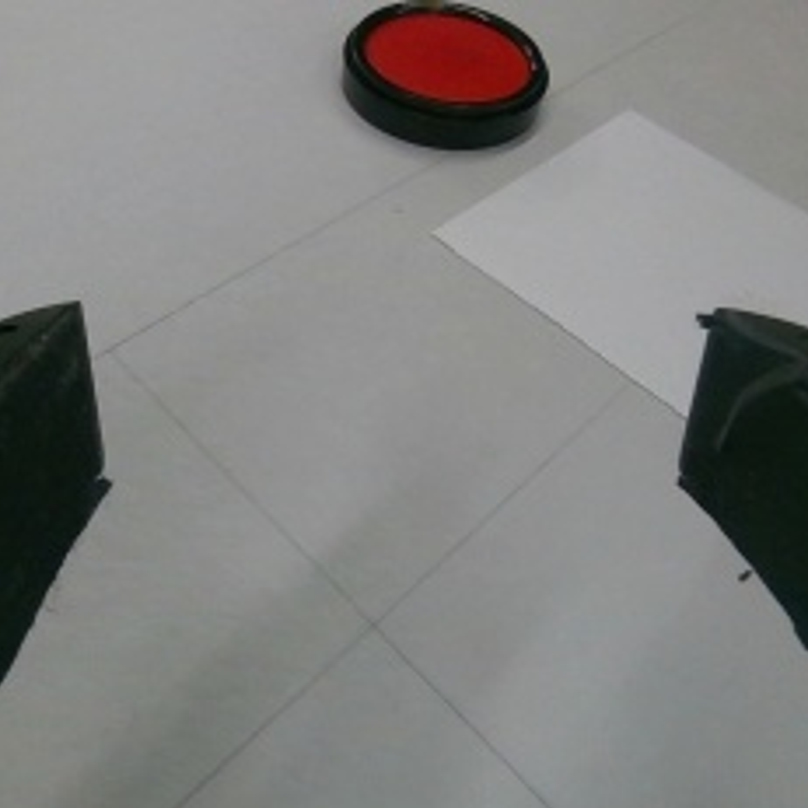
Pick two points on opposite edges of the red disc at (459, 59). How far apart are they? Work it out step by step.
Physical size ≈ 5.5 cm
Endpoints: (365, 59), (526, 59)
Size in pixels = 526 − 365 = 161 px
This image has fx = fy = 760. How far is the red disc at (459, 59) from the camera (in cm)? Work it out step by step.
Depth = focal length × physical size ÷ size in pixels = 760 × 5.5 ÷ 161 = 26.0 cm
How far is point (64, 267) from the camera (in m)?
0.200
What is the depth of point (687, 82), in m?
0.282
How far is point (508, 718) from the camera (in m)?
0.144
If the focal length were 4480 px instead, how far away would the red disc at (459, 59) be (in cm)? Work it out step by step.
Depth = focal length × physical size ÷ size in pixels = 4480 × 5.5 ÷ 161 = 153.0 cm
